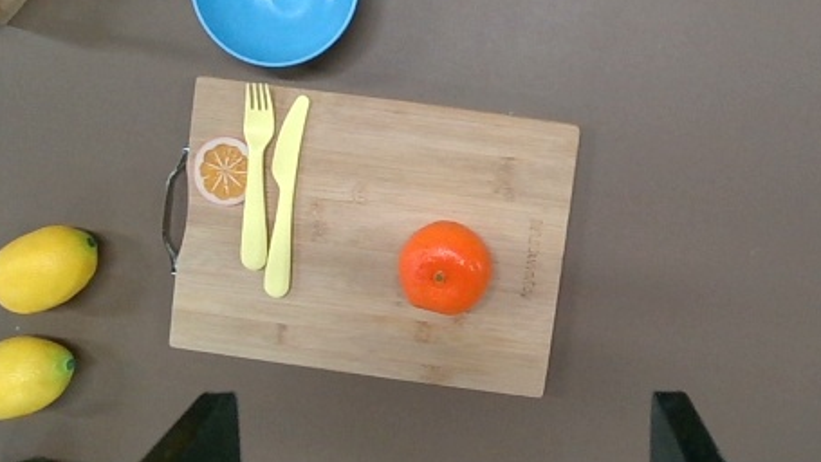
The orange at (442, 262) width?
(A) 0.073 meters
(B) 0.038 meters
A

